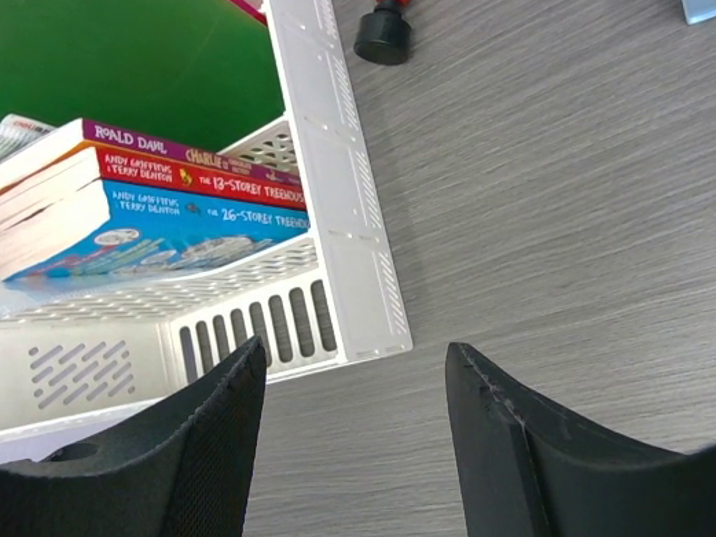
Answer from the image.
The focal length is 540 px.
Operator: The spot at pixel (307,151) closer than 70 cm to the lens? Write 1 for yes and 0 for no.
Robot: 1
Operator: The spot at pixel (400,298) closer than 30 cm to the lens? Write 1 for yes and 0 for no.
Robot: 0
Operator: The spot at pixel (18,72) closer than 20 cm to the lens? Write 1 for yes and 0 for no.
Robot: 0
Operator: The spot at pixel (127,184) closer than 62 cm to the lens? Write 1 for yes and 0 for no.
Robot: 1
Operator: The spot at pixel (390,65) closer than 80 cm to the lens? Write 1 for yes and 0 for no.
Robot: 1
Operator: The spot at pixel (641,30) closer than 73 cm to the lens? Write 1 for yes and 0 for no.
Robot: 1
